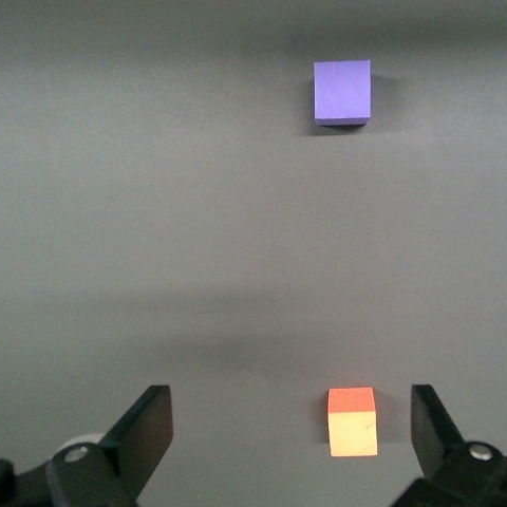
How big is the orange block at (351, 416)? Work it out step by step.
Real span ≈ 8.3 cm
Edge pixels: (350, 387), (353, 455)
Apparent span = √((353 − 350)² + (455 − 387)²) = 68 px
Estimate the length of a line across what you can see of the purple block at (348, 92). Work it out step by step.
Real span ≈ 6.0 cm
Edge pixels: (315, 92), (370, 92)
Apparent span = 370 − 315 = 55 px
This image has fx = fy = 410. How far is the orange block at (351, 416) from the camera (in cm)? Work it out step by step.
Distance = focal length × real span ÷ apparent span = 410 × 8.3 ÷ 68 = 50.0 cm
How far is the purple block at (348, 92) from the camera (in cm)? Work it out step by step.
Distance = focal length × real span ÷ apparent span = 410 × 6.0 ÷ 55 = 44.7 cm
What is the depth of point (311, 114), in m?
0.502
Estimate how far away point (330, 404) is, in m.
0.530
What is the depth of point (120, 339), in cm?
57.6
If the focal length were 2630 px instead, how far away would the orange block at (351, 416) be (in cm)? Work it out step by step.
Distance = focal length × real span ÷ apparent span = 2630 × 8.3 ÷ 68 = 321.0 cm
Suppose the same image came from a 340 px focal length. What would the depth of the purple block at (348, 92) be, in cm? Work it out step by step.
Distance = focal length × real span ÷ apparent span = 340 × 6.0 ÷ 55 = 37.1 cm
